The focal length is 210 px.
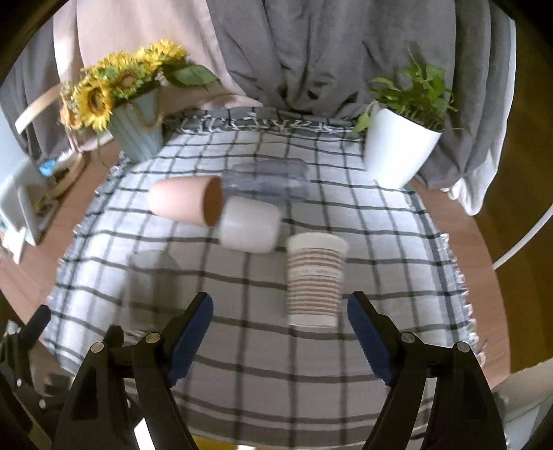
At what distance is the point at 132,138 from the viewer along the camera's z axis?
1.106 ft

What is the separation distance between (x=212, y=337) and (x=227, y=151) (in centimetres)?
35.9

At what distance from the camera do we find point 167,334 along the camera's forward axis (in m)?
0.073

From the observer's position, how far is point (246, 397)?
0.181m

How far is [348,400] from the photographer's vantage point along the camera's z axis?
0.588ft

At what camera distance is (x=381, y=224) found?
325mm

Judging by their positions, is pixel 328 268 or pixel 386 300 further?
pixel 386 300

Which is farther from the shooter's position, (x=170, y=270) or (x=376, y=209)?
(x=376, y=209)

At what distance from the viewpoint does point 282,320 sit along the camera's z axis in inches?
9.24

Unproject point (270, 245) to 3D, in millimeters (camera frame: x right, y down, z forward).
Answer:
(-11, 10, 251)

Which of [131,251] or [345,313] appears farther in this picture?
[131,251]

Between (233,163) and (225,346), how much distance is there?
0.322 metres

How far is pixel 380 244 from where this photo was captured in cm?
30.2

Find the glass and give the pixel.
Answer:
[151, 287]

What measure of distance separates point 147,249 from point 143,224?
0.055 metres

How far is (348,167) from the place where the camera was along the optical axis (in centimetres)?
40.6

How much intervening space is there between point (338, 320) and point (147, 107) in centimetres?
49.5

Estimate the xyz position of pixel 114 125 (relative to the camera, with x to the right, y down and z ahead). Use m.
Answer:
(-0.331, -0.225, 0.285)
